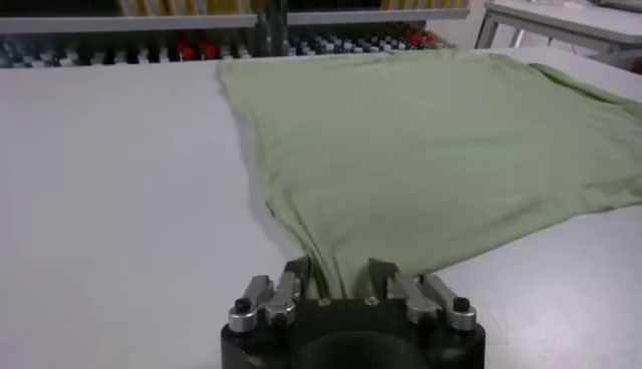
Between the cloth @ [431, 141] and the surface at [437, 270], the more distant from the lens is the cloth @ [431, 141].
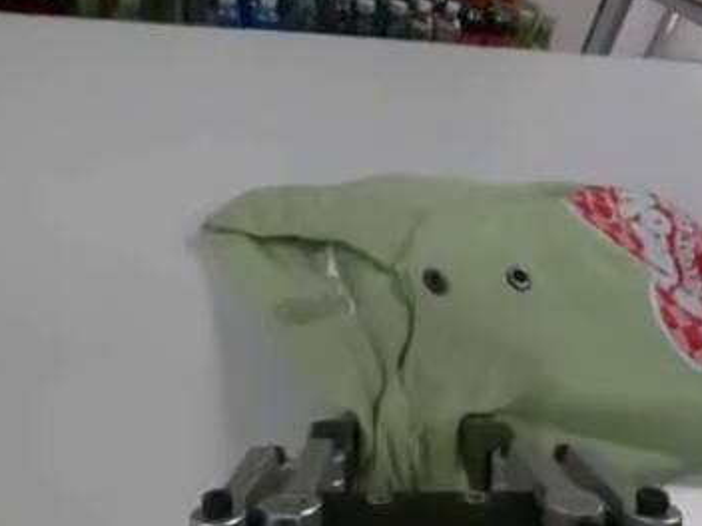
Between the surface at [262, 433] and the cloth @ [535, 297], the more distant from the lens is the cloth @ [535, 297].
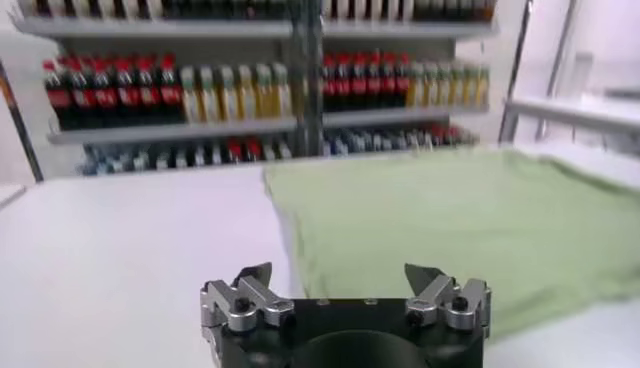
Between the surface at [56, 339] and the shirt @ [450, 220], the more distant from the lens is the shirt @ [450, 220].
